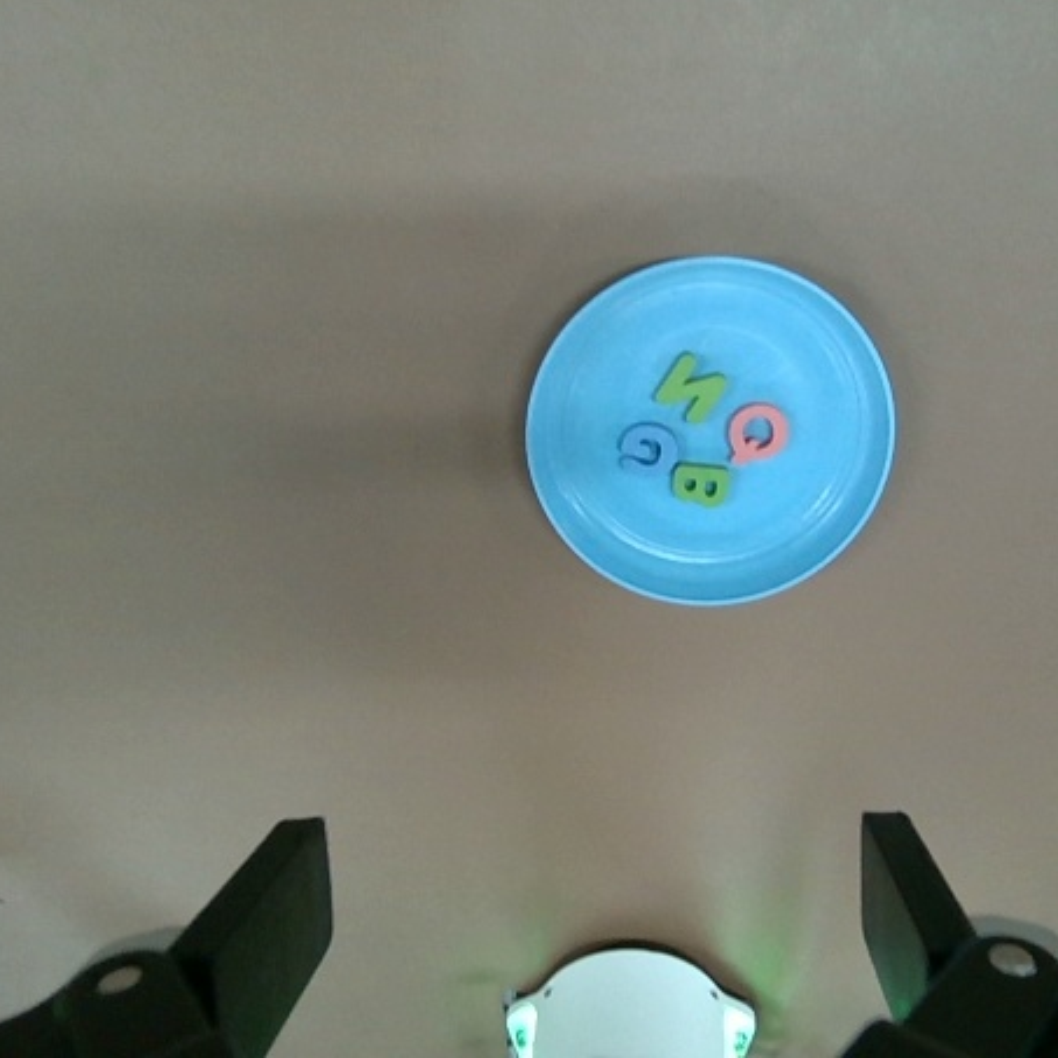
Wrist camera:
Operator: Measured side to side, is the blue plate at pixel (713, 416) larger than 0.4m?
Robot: no
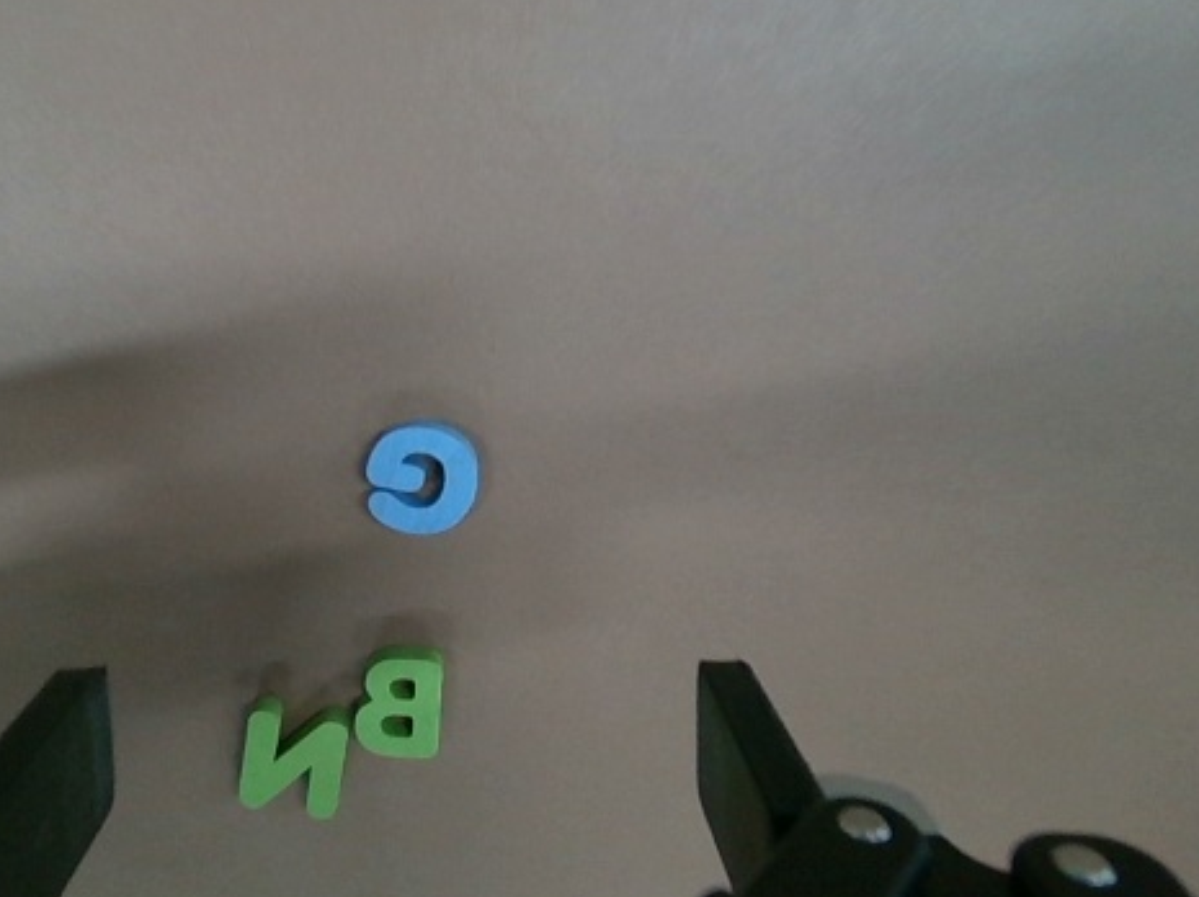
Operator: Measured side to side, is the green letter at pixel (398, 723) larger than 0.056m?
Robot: no
